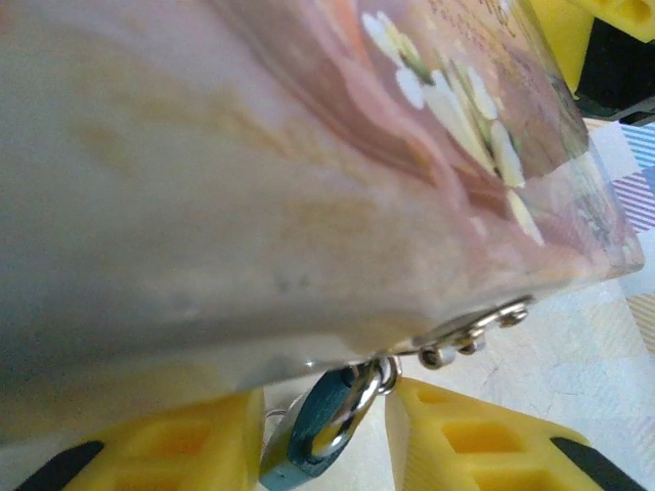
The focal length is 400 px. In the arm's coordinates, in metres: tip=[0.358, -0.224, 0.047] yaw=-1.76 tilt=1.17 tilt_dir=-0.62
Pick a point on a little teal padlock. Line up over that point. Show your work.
Little teal padlock: pixel (307, 442)
Going straight down, the gripper lands at: (325, 398)
Gap right in the picture ≈ -0.004 m
Gap up in the picture ≈ -0.009 m
Picture right, in the arm's axes = (cos(yaw), sin(yaw)) = (cos(-1.76), sin(-1.76)) = (-0.188, -0.982)
Picture up, in the arm's axes = (-sin(yaw), cos(yaw)) = (0.982, -0.188)
Move = gap right · picture right + gap up · picture up = -0.004 · (-0.188, -0.982) + (-0.009) · (0.982, -0.188) = (-0.008, 0.006) m
Target = tip + move = (0.358, -0.224) + (-0.008, 0.006) = (0.350, -0.218) m
Length of the move = √((-0.008)² + 0.006²) = 0.010 m
Lined up to begin with (within 0.02 m)? 0.010 < 0.02, so yes
